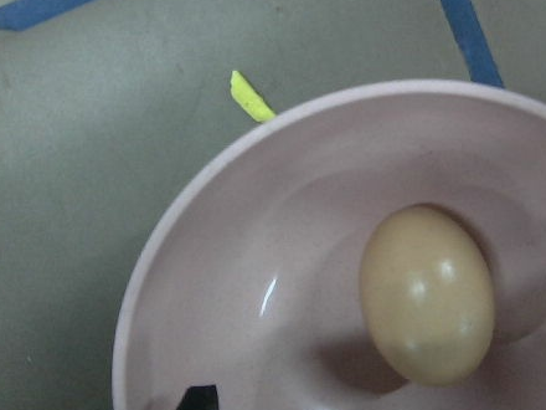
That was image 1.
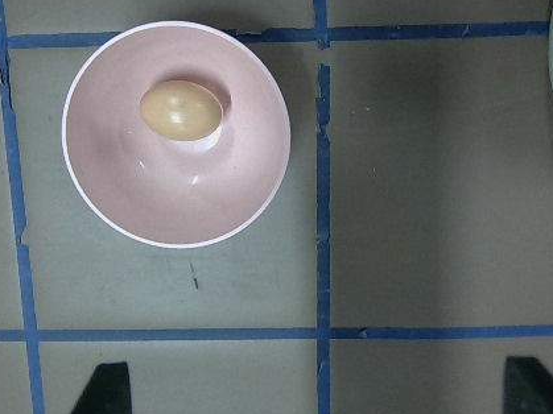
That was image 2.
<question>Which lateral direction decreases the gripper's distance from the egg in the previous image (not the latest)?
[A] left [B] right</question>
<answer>[B] right</answer>
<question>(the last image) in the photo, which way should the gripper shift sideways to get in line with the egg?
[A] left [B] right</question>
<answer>[A] left</answer>
